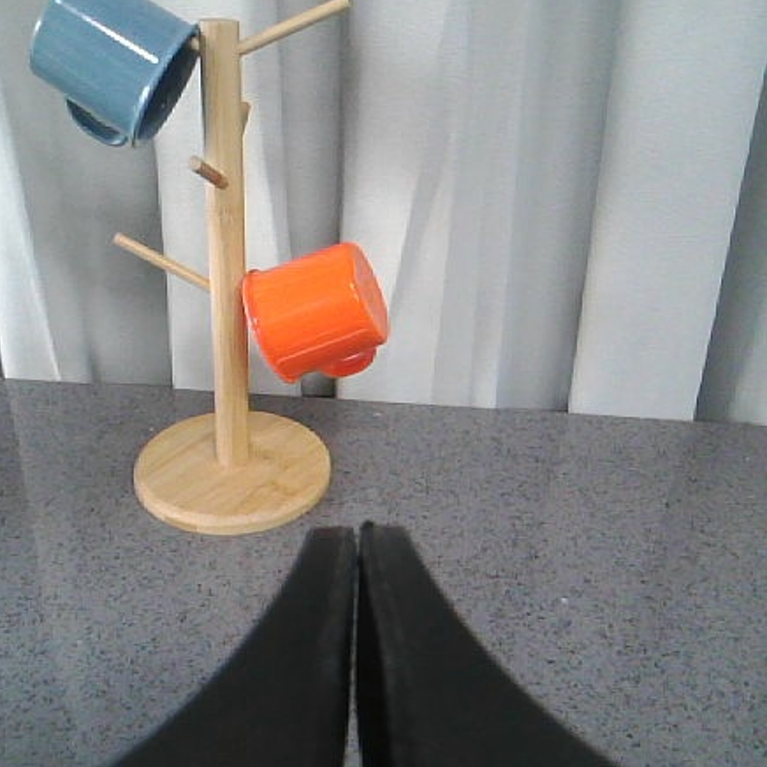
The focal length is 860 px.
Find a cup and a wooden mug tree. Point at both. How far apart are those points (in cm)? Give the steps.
Cup: pixel (118, 53), depth ~ 44.7 cm
Wooden mug tree: pixel (231, 470), depth ~ 57.8 cm
Difference across the image ~ 23.1 cm
Depth difference = 57.8 - 44.7 = 13.1 cm
Straight-line distance = sqrt(difference across the image**2 + depth difference**2) = sqrt(23.1**2 + 13.1**2) = 26.6 cm
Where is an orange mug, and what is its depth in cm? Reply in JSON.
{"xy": [314, 308], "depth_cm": 49.8}
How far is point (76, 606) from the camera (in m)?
0.481
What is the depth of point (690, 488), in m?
0.597
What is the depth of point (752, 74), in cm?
53.5
